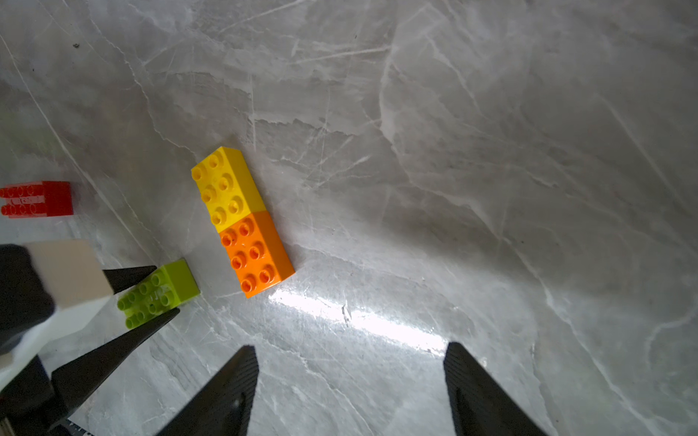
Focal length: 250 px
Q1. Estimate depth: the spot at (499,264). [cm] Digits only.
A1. 14.9

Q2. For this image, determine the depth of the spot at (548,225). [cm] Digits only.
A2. 14.1

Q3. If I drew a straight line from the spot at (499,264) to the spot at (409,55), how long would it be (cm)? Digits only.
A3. 12.7

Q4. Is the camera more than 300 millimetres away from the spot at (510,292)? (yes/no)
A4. No.

